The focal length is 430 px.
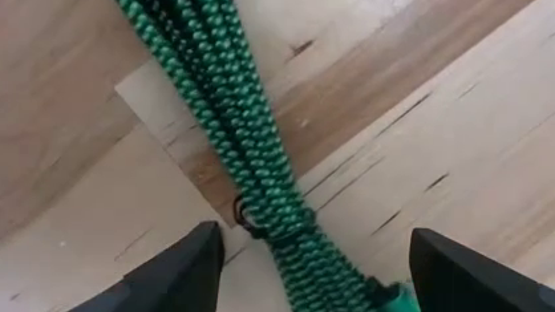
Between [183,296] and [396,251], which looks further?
[396,251]

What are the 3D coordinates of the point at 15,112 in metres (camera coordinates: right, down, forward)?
(-0.059, -0.010, 0.097)

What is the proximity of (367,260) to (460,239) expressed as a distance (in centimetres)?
2.7

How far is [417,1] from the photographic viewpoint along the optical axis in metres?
0.103

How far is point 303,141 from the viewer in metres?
0.107

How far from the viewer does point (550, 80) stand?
0.112 m

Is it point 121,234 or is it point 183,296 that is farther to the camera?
point 121,234

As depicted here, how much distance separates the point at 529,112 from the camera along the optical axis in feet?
0.370

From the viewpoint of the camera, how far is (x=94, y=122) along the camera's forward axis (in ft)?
0.328

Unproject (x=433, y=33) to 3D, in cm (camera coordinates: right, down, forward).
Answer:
(3.8, -3.0, 10.5)

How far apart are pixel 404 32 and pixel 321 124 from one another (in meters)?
0.030

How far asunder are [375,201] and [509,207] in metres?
0.040

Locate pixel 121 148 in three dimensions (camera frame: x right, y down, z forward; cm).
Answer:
(-3.7, -0.2, 10.2)

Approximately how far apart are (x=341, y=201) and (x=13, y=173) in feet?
0.259

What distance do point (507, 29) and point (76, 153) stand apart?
10.9 centimetres

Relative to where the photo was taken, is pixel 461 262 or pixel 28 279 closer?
pixel 461 262

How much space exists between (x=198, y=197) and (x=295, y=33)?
4.6 centimetres

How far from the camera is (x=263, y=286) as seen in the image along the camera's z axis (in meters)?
0.115

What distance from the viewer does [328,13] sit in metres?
0.101

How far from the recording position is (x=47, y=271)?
106mm

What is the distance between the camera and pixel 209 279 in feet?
0.301
